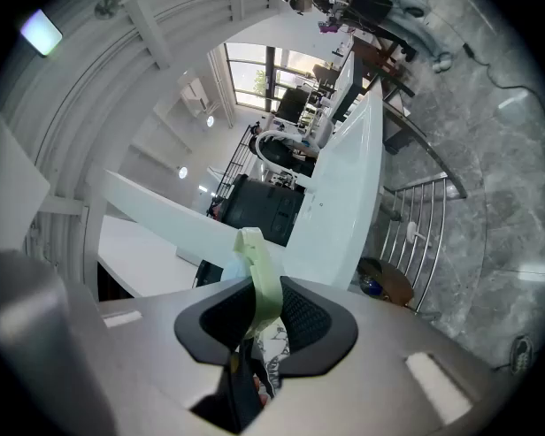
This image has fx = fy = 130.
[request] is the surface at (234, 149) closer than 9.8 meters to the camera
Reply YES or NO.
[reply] YES
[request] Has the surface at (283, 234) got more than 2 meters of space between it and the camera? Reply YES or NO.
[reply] NO
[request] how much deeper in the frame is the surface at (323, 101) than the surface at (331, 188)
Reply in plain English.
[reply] Approximately 0.269 meters.
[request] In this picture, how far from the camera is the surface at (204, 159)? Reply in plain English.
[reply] It's about 5.353 meters away.
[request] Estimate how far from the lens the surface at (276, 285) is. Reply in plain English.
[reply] Looks like 0.096 meters.
